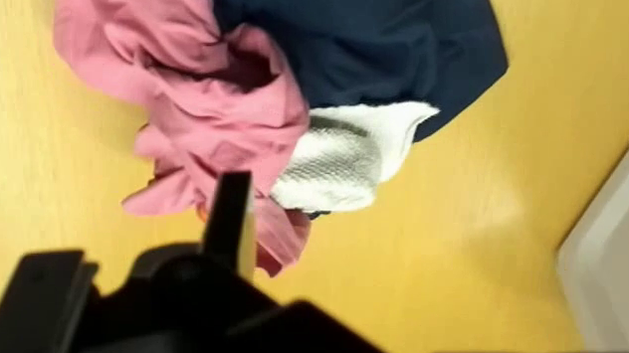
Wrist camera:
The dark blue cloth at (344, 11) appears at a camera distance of 50 cm.
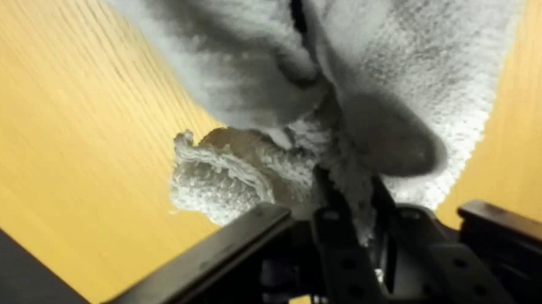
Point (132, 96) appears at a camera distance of 33 cm.
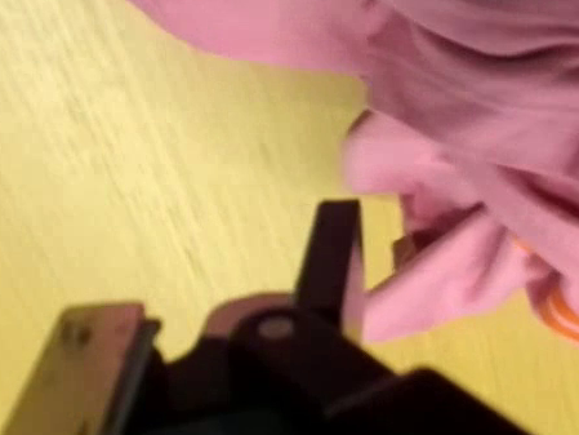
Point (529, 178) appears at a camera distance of 21 cm.
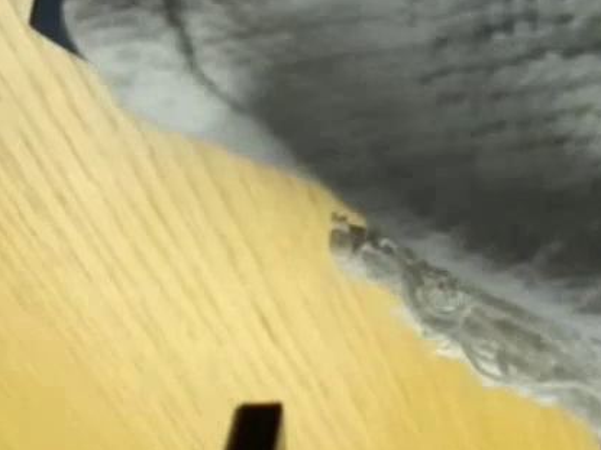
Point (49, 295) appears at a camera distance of 32 cm.
